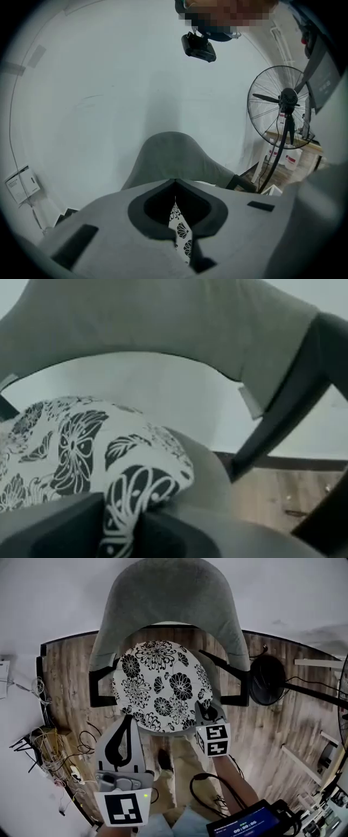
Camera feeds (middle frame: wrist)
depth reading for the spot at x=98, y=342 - 29.0 cm
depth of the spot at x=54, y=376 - 52.8 cm
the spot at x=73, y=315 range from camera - 24.5 cm
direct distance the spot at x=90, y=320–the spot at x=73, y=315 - 3.4 cm
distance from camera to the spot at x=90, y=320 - 25.9 cm
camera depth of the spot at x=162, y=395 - 55.4 cm
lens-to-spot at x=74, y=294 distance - 22.6 cm
